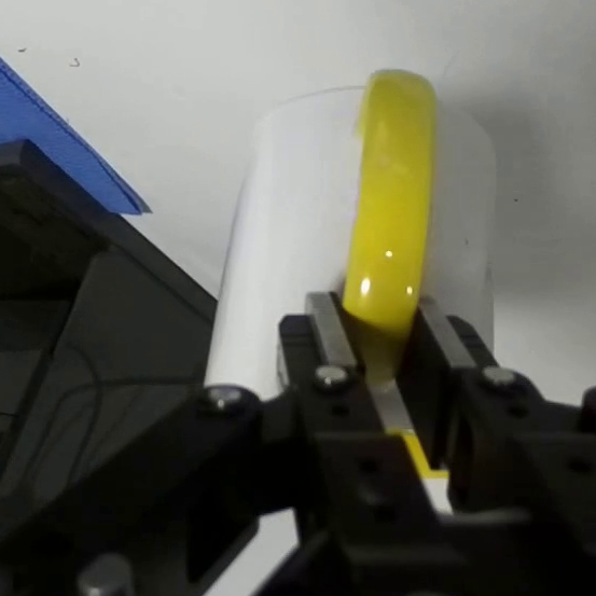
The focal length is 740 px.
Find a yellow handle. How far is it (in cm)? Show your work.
Pixel: (397, 122)
Edges: (376, 380), (402, 71)
Span in the image = sqrt((402 - 376)^2 + (380 - 71)^2) = 310 px
Real span ≈ 7.1 cm
Distance from the camera = focal length * real span / span in the image = 740 * 7.1 / 310 = 16.9 cm
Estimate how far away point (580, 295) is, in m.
0.449
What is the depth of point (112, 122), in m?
0.438
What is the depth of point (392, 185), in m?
0.158
